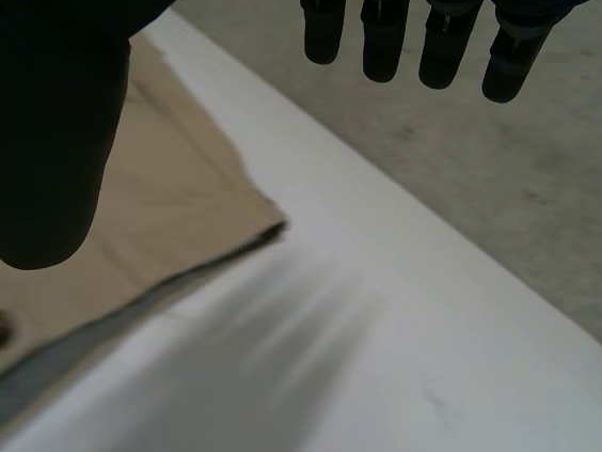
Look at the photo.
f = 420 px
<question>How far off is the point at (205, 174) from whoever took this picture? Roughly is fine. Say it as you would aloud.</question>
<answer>three hundred forty-five millimetres</answer>
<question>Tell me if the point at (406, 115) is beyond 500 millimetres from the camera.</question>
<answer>yes</answer>
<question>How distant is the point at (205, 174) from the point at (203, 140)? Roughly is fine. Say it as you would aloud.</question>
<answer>forty-five millimetres</answer>
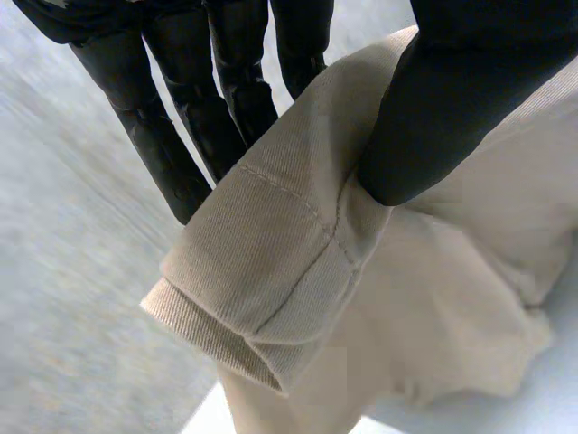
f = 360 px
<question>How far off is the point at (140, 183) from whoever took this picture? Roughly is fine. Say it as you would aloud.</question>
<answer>six hundred nineteen millimetres</answer>
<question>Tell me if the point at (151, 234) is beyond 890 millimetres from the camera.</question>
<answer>no</answer>
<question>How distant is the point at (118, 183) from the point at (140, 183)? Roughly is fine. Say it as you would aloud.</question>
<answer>thirty-five millimetres</answer>
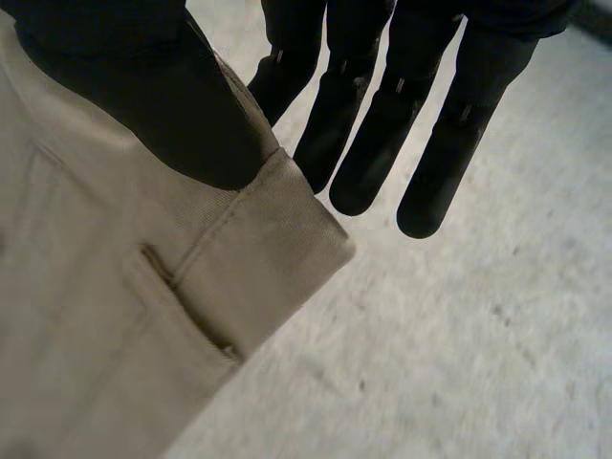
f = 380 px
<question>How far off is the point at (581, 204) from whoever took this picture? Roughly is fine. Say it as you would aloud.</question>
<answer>six hundred fifty-five millimetres</answer>
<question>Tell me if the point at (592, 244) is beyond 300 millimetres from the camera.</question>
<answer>yes</answer>
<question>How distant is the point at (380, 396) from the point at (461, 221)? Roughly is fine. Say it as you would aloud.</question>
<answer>three hundred five millimetres</answer>
